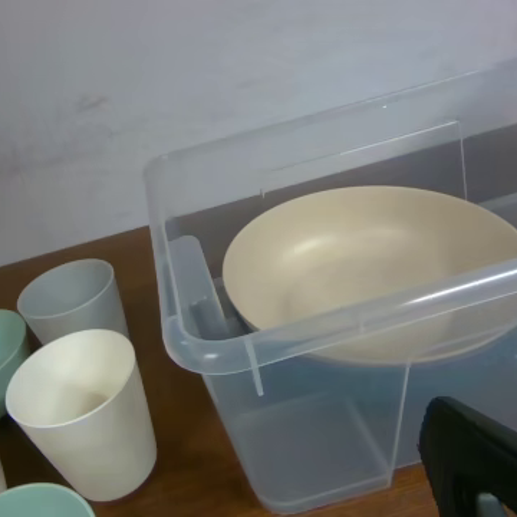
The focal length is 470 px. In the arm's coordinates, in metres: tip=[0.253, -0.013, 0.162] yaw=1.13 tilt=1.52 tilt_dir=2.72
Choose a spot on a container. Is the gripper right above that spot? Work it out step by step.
Container: pixel (346, 417)
Spot straight below the gripper: below the picture
Gap right in the picture ≈ 0.044 m
Gap up in the picture ≈ 0.089 m
Picture right, in the arm's axes = (cos(yaw), sin(yaw)) = (cos(1.13), sin(1.13)) = (0.427, 0.904)
Picture up, in the arm's axes = (-sin(yaw), cos(yaw)) = (-0.904, 0.427)
Move = gap right × picture right + gap up × picture up = 0.044 × (0.427, 0.904) + 0.089 × (-0.904, 0.427) = (-0.062, 0.078) m
Goal = tip + move = (0.253, -0.013) + (-0.062, 0.078) = (0.191, 0.065) m
Length of the move = √((-0.062)² + 0.078²) = 0.100 m
Lined up (within 0.02 m)? 0.100 ≥ 0.02, so no
